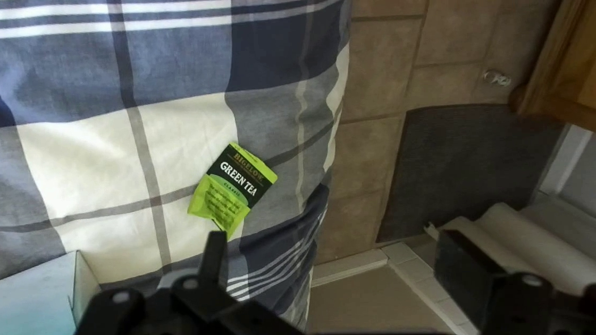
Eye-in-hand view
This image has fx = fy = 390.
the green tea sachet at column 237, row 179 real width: 7 cm
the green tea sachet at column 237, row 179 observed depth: 35 cm
